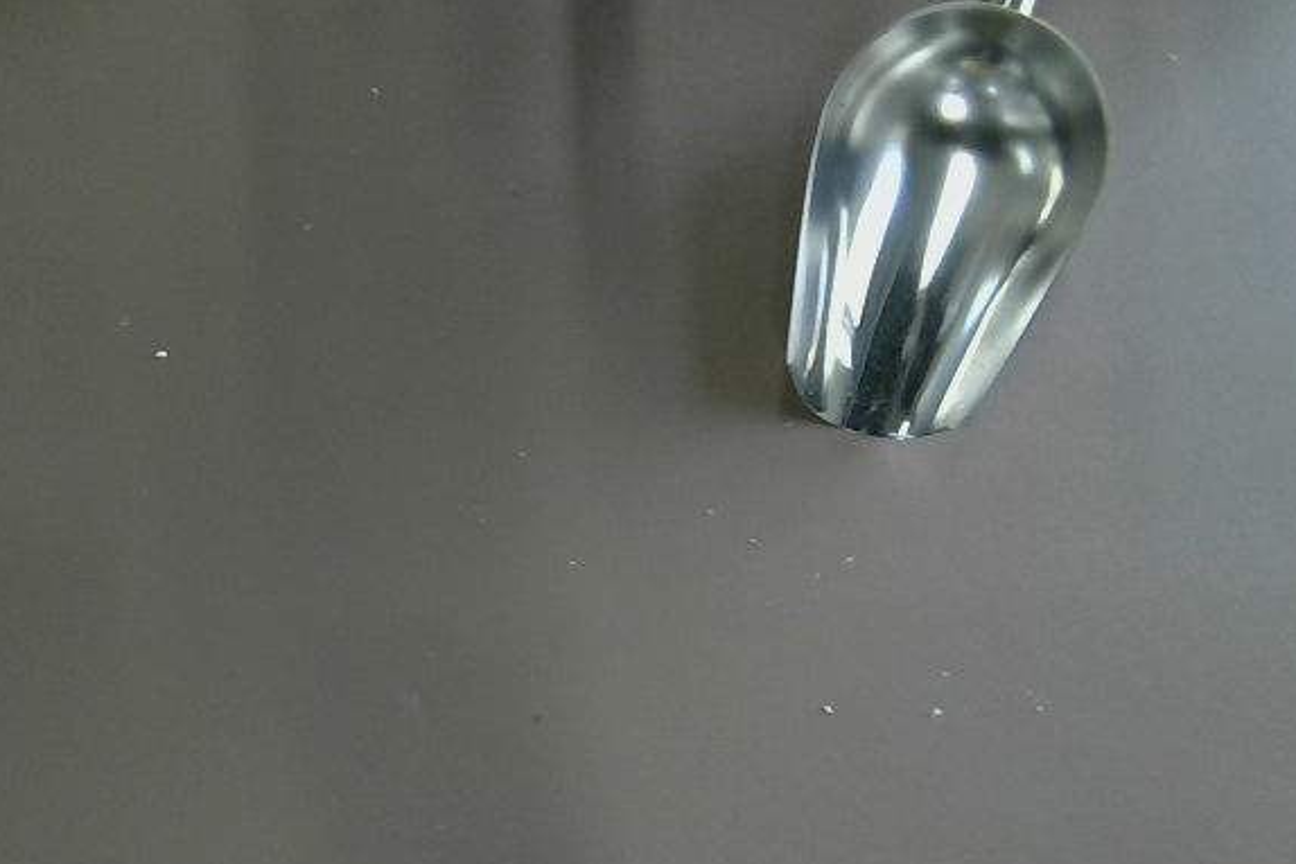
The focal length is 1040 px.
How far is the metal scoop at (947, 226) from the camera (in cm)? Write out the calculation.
Real span ≈ 14.7 cm
Opposite edges: (918, 434), (980, 3)
Apparent span = √((980 − 918)² + (434 − 3)²) = 435 px
Distance = focal length × real span ÷ apparent span = 1040 × 14.7 ÷ 435 = 35.1 cm
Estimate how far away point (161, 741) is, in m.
0.378
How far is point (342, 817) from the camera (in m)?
0.377
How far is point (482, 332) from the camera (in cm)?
38.7
